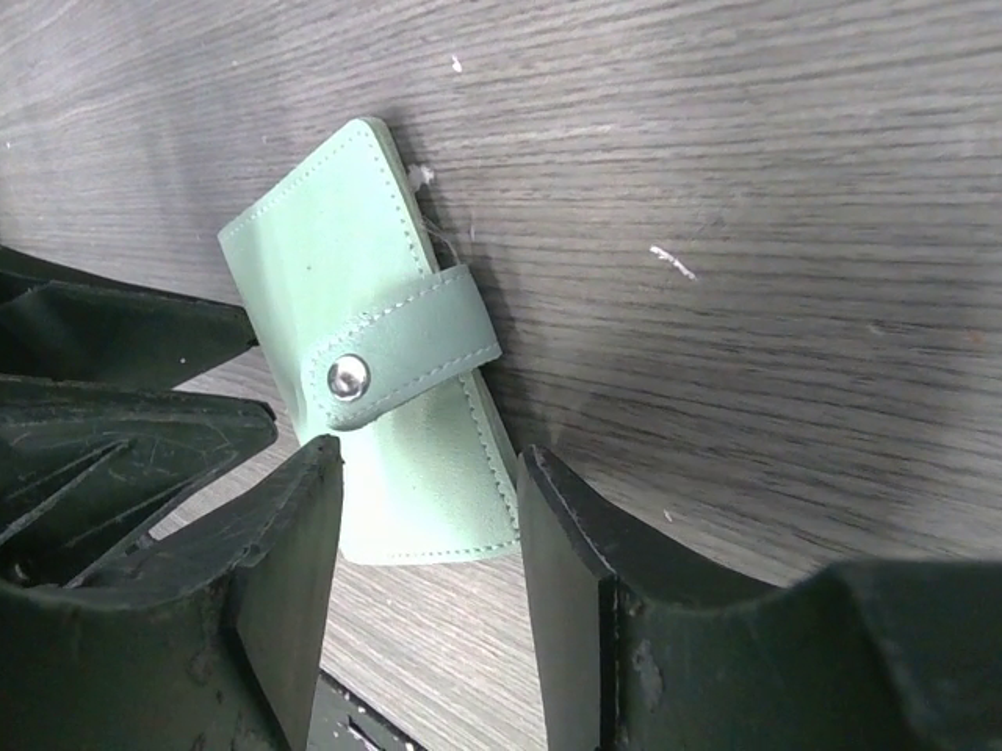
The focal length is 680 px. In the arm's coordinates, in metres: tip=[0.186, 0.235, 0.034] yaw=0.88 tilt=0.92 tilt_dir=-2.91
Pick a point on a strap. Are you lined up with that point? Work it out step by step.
Strap: pixel (421, 340)
Going straight down, the gripper lands at: (458, 440)
Error right in the picture ~ -0.001 m
Error up in the picture ~ 0.026 m
Picture right, in the arm's axes = (cos(yaw), sin(yaw)) = (cos(0.88), sin(0.88)) = (0.637, 0.771)
Picture up, in the arm's axes = (-sin(yaw), cos(yaw)) = (-0.771, 0.637)
Move = error right * picture right + error up * picture up = -0.001 * (0.637, 0.771) + 0.026 * (-0.771, 0.637) = (-0.021, 0.016) m
Goal = tip + move = (0.186, 0.235) + (-0.021, 0.016) = (0.165, 0.251) m
Distance to move = sqrt((-0.021)**2 + 0.016**2) = 0.026 m
Lined up (within 0.02 m)? 0.026 >= 0.02, so no
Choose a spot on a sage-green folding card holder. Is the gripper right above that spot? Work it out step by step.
Sage-green folding card holder: pixel (371, 321)
Going straight down, the gripper lands at: (458, 440)
Error right in the picture ~ -0.011 m
Error up in the picture ~ 0.029 m
Picture right, in the arm's axes = (cos(yaw), sin(yaw)) = (cos(0.88), sin(0.88)) = (0.637, 0.771)
Picture up, in the arm's axes = (-sin(yaw), cos(yaw)) = (-0.771, 0.637)
Move = error right * picture right + error up * picture up = -0.011 * (0.637, 0.771) + 0.029 * (-0.771, 0.637) = (-0.029, 0.010) m
Goal = tip + move = (0.186, 0.235) + (-0.029, 0.010) = (0.157, 0.245) m
Distance to move = sqrt((-0.029)**2 + 0.010**2) = 0.031 m
Lined up (within 0.02 m)? 0.031 >= 0.02, so no
